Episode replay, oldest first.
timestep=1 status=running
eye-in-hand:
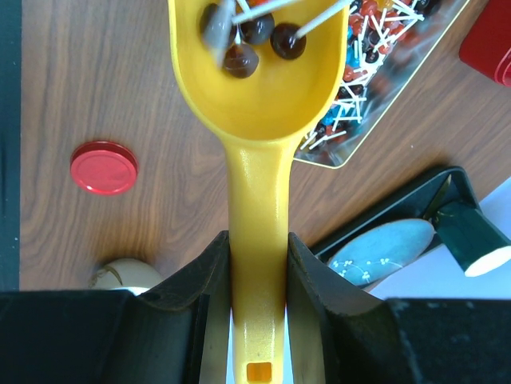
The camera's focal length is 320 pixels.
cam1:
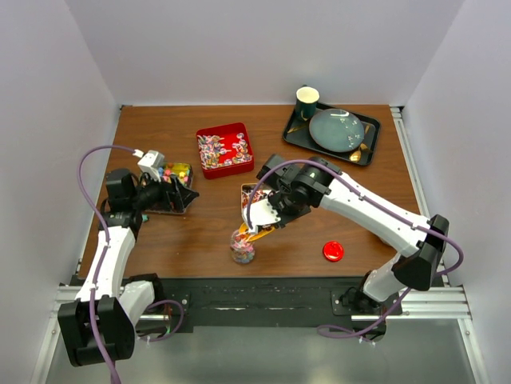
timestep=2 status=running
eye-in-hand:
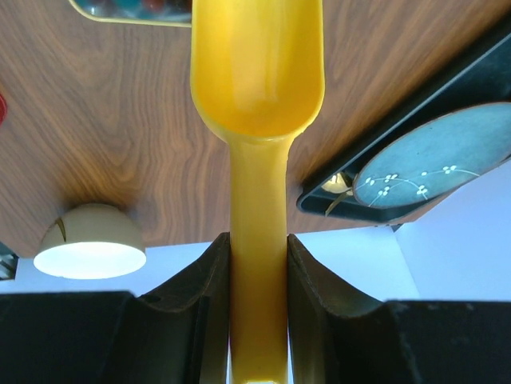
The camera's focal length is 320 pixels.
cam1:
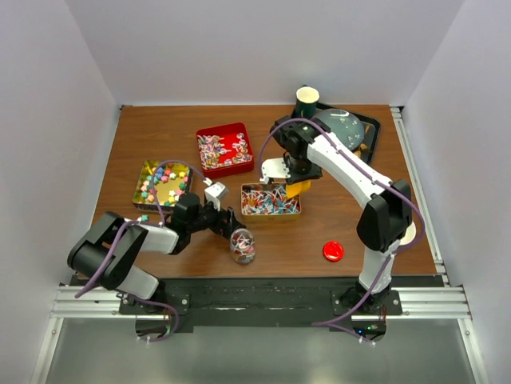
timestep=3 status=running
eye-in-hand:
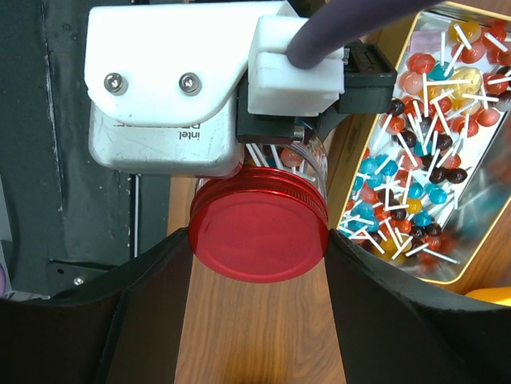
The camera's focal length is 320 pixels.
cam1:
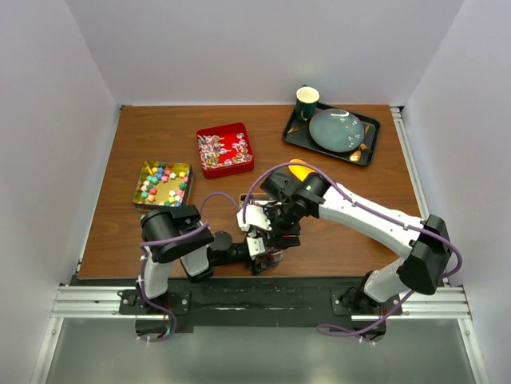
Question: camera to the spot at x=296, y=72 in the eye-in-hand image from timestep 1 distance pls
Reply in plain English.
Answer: Depth: 12.2 cm.

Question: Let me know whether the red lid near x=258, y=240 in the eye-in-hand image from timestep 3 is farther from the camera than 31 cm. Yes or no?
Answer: No.

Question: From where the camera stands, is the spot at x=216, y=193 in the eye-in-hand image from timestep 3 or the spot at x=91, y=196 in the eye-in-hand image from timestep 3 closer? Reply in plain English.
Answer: Looks like the spot at x=216, y=193 in the eye-in-hand image from timestep 3.

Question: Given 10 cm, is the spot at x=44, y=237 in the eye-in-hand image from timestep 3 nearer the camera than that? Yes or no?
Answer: No.

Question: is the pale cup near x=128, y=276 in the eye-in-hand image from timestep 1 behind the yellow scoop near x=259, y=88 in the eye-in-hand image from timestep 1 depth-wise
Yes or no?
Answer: Yes.

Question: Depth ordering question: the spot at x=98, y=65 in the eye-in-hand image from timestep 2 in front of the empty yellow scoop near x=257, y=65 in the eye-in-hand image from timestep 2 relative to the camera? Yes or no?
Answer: No.

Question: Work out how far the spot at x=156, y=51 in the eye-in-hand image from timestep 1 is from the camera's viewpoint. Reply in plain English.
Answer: Estimated at 26.1 cm.

